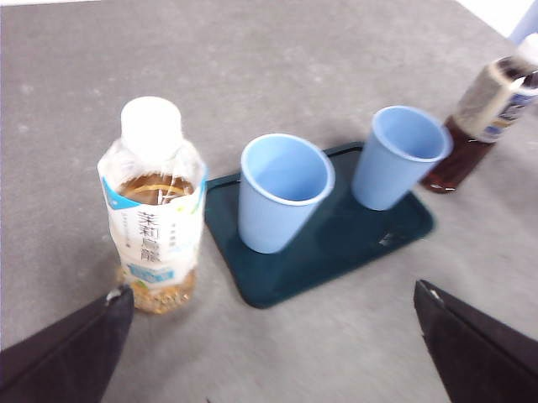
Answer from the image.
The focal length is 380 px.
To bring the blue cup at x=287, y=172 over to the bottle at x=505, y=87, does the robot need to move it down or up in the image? Up
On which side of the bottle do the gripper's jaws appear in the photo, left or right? Left
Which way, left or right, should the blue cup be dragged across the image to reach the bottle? Right
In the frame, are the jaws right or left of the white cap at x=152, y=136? Right
